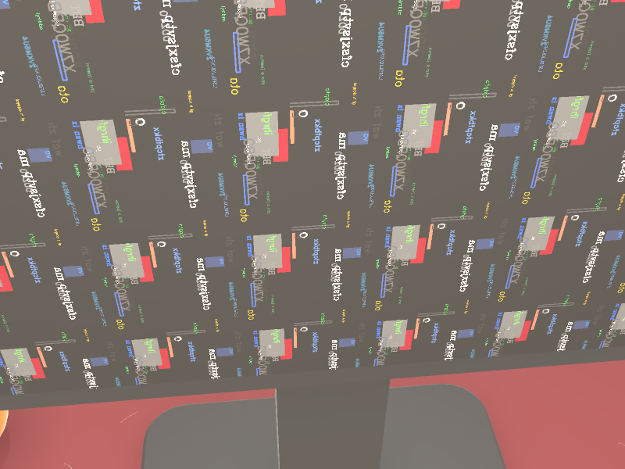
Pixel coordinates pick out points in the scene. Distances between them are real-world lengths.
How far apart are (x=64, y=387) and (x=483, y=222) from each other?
0.190 metres

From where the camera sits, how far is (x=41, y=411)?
483 mm

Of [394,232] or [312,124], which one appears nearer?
[312,124]

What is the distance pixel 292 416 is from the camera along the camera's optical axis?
0.365m

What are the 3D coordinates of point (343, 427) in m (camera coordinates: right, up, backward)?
(0.016, -0.099, -0.376)

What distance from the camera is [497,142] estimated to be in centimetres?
25.5

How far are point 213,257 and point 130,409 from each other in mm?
248

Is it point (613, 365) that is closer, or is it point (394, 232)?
point (394, 232)

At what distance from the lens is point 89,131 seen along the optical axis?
0.773 ft

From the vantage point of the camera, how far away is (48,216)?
0.256 meters

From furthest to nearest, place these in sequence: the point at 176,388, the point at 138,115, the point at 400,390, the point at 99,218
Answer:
1. the point at 400,390
2. the point at 176,388
3. the point at 99,218
4. the point at 138,115

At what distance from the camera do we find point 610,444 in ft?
1.531

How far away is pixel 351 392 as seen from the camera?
1.171 ft

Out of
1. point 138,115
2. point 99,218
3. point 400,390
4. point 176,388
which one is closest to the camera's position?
point 138,115

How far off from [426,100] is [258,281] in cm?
9.8

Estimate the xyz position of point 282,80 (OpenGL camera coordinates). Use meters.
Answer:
(-0.009, 0.049, -0.231)

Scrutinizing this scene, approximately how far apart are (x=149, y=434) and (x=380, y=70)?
0.313 meters

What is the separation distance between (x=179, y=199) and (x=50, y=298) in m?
0.070

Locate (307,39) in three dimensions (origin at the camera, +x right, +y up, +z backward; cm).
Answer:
(-0.2, 5.9, -22.3)

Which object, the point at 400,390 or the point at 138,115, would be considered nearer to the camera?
the point at 138,115

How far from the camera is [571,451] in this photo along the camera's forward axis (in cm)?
46.3

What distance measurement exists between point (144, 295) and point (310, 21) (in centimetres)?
12.8

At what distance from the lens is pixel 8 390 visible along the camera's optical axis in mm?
314
